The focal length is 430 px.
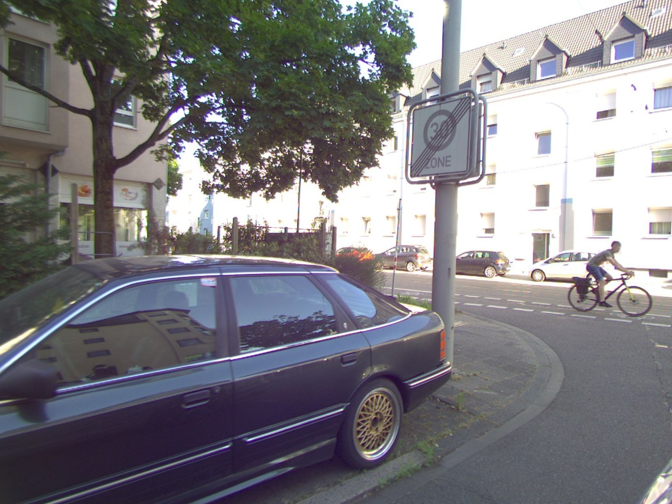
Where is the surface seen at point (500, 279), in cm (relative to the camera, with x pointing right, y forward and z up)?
(781, 2006, -123)

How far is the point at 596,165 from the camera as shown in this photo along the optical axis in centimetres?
2308

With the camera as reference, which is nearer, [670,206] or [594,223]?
[670,206]

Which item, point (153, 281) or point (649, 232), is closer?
point (153, 281)

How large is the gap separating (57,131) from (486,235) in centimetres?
2328

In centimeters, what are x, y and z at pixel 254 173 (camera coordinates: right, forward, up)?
(-221, 1167, 207)

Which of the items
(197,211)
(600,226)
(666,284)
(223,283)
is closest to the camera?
(223,283)

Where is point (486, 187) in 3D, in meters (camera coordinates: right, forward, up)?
(9.67, 27.09, 3.99)

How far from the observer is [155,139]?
27.3ft

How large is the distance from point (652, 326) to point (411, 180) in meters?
6.70

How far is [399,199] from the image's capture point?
11360mm

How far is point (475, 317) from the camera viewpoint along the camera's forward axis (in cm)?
932

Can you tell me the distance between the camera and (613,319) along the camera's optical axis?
9.07 metres

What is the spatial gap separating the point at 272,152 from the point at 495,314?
6.60 m

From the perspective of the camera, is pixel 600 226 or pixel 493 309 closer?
pixel 493 309

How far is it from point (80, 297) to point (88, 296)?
3 centimetres

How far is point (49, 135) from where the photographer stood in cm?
1119

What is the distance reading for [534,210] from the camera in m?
25.2

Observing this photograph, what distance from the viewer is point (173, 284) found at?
2.29 metres

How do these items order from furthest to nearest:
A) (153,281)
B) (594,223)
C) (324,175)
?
(594,223), (324,175), (153,281)

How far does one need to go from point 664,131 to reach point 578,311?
16491 millimetres

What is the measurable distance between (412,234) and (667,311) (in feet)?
68.3

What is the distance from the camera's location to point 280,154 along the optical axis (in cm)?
1140
